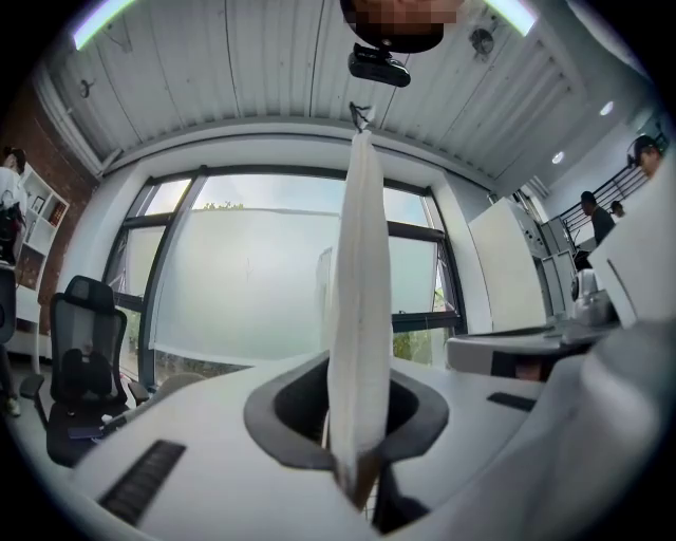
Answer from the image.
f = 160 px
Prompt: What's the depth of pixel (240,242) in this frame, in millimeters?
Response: ~1121 millimeters

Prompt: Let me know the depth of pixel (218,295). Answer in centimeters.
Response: ~97 centimeters

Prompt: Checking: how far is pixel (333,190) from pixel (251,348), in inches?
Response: ~58 inches

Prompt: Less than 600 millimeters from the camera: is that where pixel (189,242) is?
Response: no

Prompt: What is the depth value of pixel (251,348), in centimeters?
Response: ~90 centimeters

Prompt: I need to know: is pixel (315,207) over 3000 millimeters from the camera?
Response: no

